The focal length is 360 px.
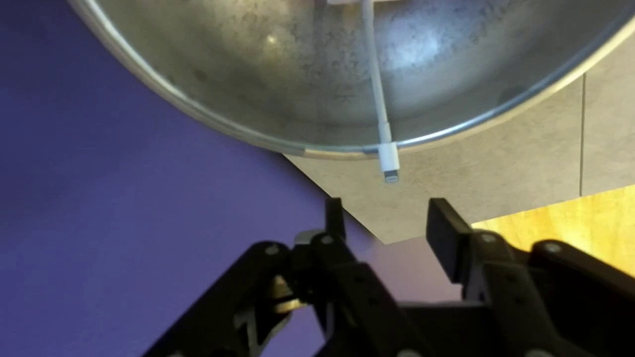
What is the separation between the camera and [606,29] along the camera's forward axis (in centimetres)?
13.0

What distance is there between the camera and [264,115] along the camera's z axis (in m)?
0.17

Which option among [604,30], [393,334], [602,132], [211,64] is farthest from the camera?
[602,132]

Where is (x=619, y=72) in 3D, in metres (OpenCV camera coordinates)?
(0.198, -0.071, 0.241)

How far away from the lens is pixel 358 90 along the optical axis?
17.5cm

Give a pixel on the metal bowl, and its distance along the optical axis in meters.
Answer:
(222, 74), 0.164 meters

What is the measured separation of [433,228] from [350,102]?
70mm

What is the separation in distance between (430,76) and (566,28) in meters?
0.05

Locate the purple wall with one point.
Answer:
(173, 199)

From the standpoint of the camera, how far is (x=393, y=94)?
0.17 m

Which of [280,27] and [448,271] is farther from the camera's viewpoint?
[280,27]

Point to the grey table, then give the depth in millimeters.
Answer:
(521, 158), 318 millimeters

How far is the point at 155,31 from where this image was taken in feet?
0.47

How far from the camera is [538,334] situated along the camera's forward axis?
0.07 meters

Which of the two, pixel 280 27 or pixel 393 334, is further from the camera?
pixel 280 27

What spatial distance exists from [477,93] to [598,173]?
260 mm

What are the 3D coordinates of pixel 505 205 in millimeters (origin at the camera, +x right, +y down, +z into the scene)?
(197, 26, 386)

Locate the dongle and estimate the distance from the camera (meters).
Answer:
(378, 91), 0.167 meters

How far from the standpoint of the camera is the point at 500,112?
0.15 m

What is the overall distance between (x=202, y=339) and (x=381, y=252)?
1.307 feet

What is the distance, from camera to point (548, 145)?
0.30 m
